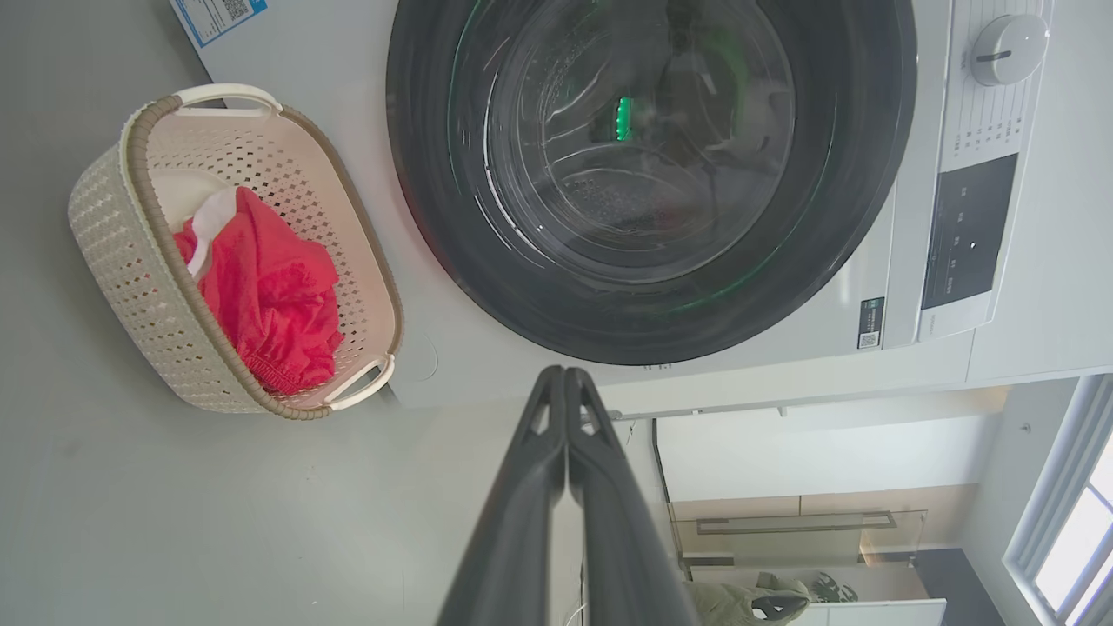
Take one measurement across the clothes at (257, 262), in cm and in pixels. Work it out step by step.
True size: about 21.3 cm
Opposite edges: (219, 195), (326, 381)
Apparent size = sqrt((326 - 219)^2 + (381 - 195)^2) = 215 px
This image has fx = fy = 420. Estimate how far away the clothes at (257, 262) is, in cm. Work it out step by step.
Distance from the camera = focal length * true size / apparent size = 420 * 21.3 / 215 = 41.6 cm
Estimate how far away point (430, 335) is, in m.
0.537
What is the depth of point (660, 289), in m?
0.431
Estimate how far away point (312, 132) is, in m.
0.409
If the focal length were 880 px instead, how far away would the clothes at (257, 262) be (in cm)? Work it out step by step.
Distance from the camera = focal length * true size / apparent size = 880 * 21.3 / 215 = 87.2 cm
